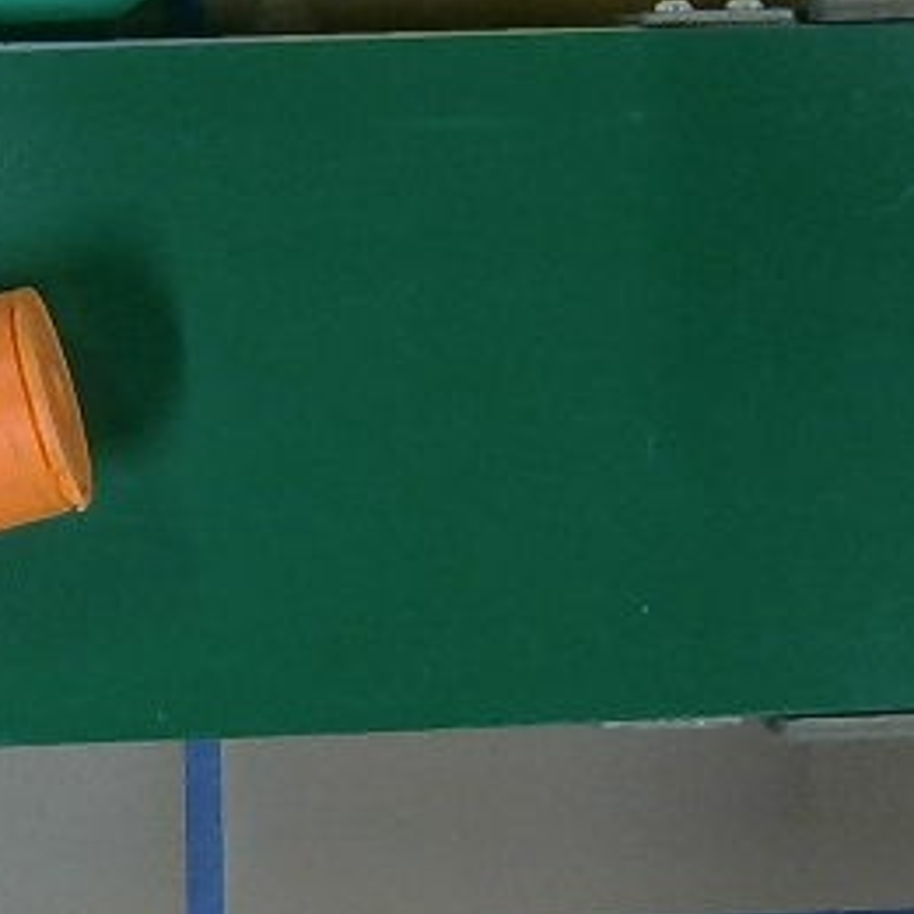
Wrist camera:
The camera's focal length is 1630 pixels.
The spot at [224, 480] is 70 millimetres above the table.
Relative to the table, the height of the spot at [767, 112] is 70 millimetres.
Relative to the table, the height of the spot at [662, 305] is 70 millimetres.
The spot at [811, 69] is 70 millimetres above the table.
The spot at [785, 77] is 70 millimetres above the table.
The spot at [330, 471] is 70 millimetres above the table.
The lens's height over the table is 411 millimetres.
